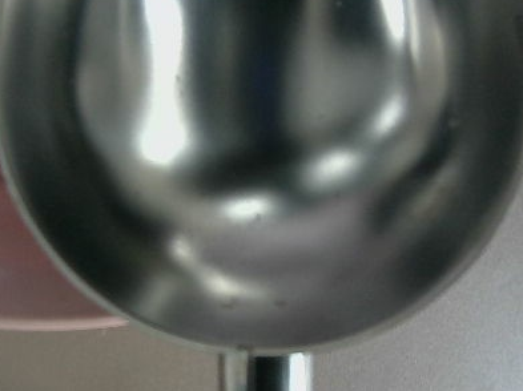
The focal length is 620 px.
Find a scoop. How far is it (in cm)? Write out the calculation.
Position in the image: (261, 80)
Edge pixels: (12, 194), (509, 194)
Size in pixels = 509 - 12 = 497 px
Real size: about 9.8 cm
Distance = focal length * real size / size in pixels = 620 * 9.8 / 497 = 12.2 cm
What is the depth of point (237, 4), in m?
0.13
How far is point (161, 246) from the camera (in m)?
0.12
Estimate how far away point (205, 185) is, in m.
0.13
